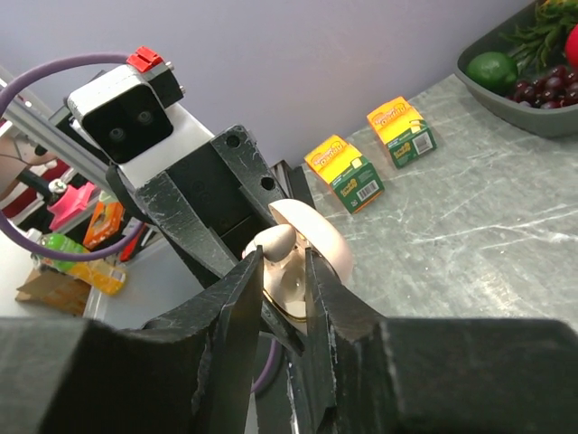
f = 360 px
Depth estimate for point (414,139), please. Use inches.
approximately 22.1 in
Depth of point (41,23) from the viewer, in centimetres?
approximately 55.7 cm
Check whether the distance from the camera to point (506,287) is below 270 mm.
no
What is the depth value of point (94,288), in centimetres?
approximately 91.1 cm
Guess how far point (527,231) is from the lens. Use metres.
approximately 0.422 m
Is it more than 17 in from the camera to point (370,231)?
yes
